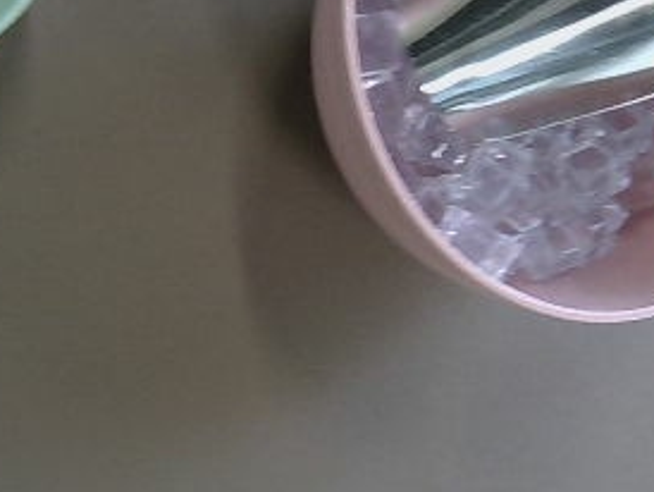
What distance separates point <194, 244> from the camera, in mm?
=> 411 millimetres
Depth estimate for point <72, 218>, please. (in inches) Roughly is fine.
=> 16 inches
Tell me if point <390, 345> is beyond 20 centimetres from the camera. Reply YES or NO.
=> YES
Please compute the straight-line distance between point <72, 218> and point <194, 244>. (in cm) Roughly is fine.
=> 5 centimetres
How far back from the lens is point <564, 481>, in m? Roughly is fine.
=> 0.46 metres
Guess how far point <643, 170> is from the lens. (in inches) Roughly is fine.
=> 17 inches
